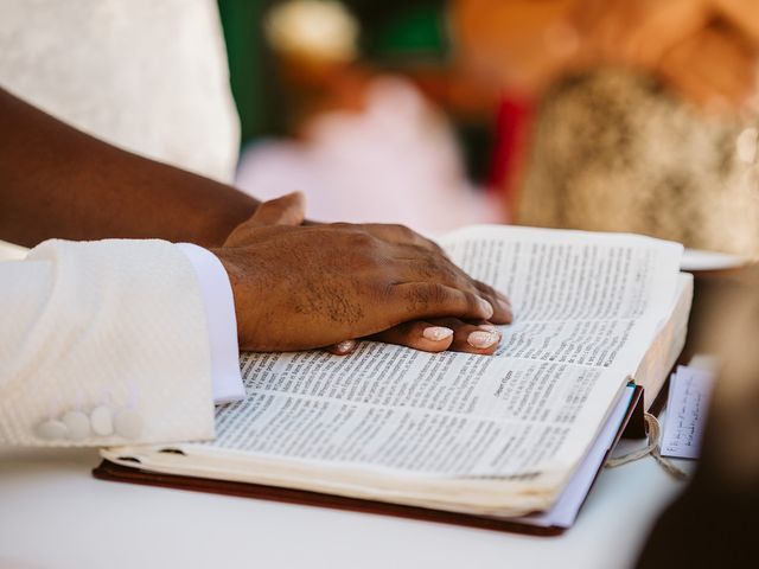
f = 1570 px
Operator: which one is more distant the brown leather book cover or the white paper slip
a. the white paper slip
b. the brown leather book cover
Robot: a
Operator: For this image, determine the depth of the spot at (83, 228).
a. 24.5 centimetres
b. 100.0 centimetres
c. 12.2 centimetres
d. 49.5 centimetres
Robot: b
Operator: How far is the beige cord @ (650, 451) located from the spot at (384, 394)?
a. 13.0 centimetres
b. 3.0 centimetres
c. 8.0 centimetres
d. 4.9 centimetres
Robot: a
Operator: What's the distance from my viewpoint to the white shirt cuff?
a. 134.8 centimetres
b. 44.2 centimetres
c. 77.2 centimetres
Robot: c
Operator: How far away does the spot at (384, 394) sit from the point where this was shot?
a. 127.9 centimetres
b. 76.4 centimetres
c. 358.9 centimetres
d. 214.3 centimetres
Robot: b
Operator: Let me know the depth of the open book.
a. 75.4 centimetres
b. 24.2 centimetres
c. 42.7 centimetres
Robot: a
Operator: In this picture, how far from the camera is the beige cord?
a. 75.0 centimetres
b. 40.1 centimetres
c. 21.5 centimetres
Robot: a
